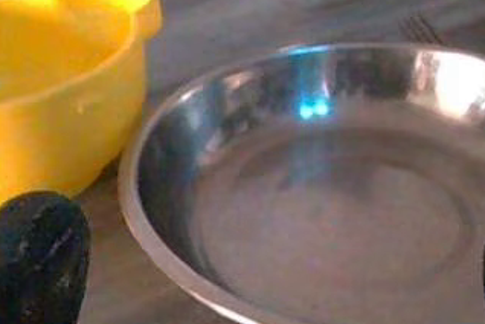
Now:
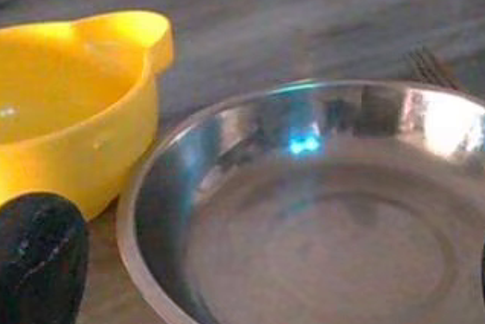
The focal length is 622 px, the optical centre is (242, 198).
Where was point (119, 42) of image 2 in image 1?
[104, 7]
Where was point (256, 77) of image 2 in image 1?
[250, 49]
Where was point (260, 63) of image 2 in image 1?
[252, 36]
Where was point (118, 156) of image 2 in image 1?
[105, 121]
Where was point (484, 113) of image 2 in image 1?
out of view
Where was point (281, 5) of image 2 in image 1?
out of view
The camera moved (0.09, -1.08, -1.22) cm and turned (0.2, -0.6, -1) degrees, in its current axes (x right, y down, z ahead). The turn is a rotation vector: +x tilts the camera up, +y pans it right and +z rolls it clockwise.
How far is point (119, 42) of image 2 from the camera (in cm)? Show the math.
In image 1: (104, 7)
Lens distortion: small
With the camera's turn undone = (104, 7) rotated by (-0.2, 0.6, 1) degrees = (114, 7)
Parallax in y = 7 - 42 = -35 px
Pixels from centre = 7 - 198 = -191 px
Depth = (focal length * move down - pixels from centre * move ahead) / parallax = (622 * (-1.08) - (-191) * (-1.22)) / (-35) = (-671.76 - 233.02) / (-35) = -904.78 / (-35) = 25.9 cm
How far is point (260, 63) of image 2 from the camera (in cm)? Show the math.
In image 1: (252, 36)
Lens distortion: small
With the camera's turn undone = (252, 36) rotated by (-0.2, 0.6, 1) degrees = (261, 39)
Parallax in y = 39 - 63 = -24 px
Pixels from centre = 39 - 198 = -159 px
Depth = (focal length * move down - pixels from centre * move ahead) / parallax = (622 * (-1.08) - (-159) * (-1.22)) / (-24) = (-671.76 - 193.98) / (-24) = -865.74 / (-24) = 36.1 cm
